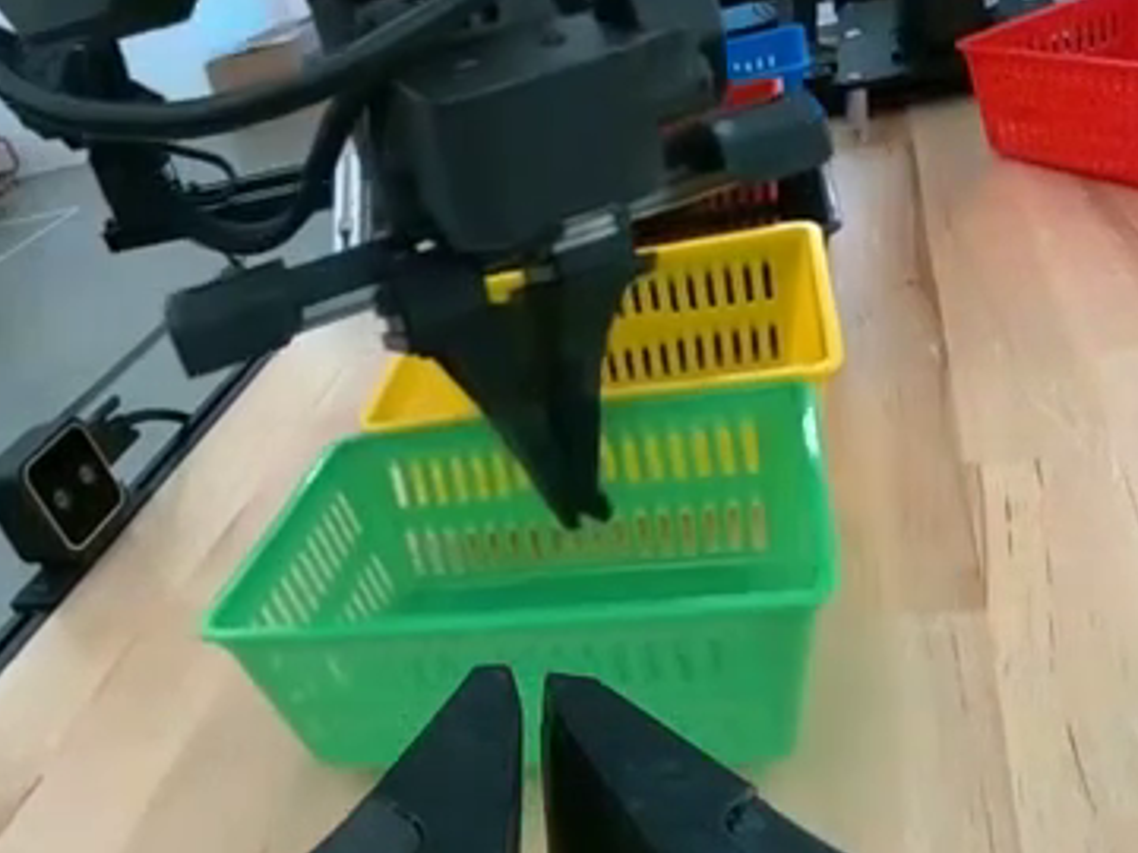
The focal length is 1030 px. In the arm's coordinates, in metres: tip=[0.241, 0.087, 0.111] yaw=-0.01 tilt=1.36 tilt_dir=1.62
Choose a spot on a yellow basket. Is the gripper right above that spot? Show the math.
Yellow basket: at (719, 301)
Going straight down, the gripper lands: below the image
Gap right in the image ≈ 0.071 m
Gap up in the image ≈ 0.280 m
Image right, in the arm's axes = (cos(yaw), sin(yaw)) = (cos(-0.01), sin(-0.01)) = (1.000, -0.010)
Image up, in the arm's axes = (-sin(yaw), cos(yaw)) = (0.010, 1.000)
Move = gap right × image right + gap up × image up = 0.071 × (1.000, -0.010) + 0.280 × (0.010, 1.000) = (0.074, 0.279) m
Goal = tip + move = (0.241, 0.087) + (0.074, 0.279) = (0.315, 0.366) m
Length of the move = √(0.074² + 0.279²) = 0.289 m
Lined up (within 0.02 m)? 0.289 ≥ 0.02, so no
